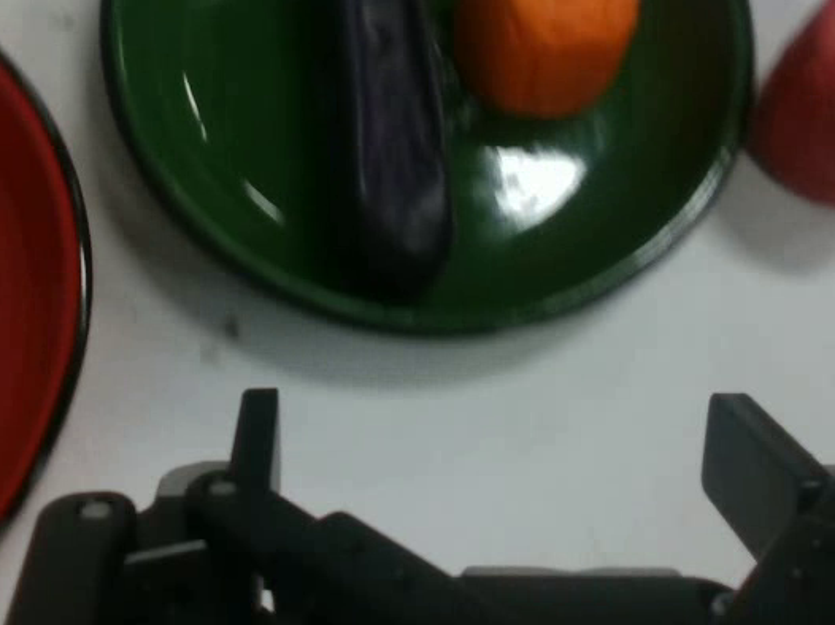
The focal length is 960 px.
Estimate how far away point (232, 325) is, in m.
0.327
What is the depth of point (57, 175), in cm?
30.1
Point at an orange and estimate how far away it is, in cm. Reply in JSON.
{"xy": [548, 8], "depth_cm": 31.1}
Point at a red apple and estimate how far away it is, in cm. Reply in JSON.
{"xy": [800, 105], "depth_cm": 31.9}
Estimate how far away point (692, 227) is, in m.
0.320
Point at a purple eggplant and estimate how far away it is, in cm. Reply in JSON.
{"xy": [380, 89], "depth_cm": 31.3}
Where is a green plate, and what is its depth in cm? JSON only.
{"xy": [200, 105], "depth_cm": 34.3}
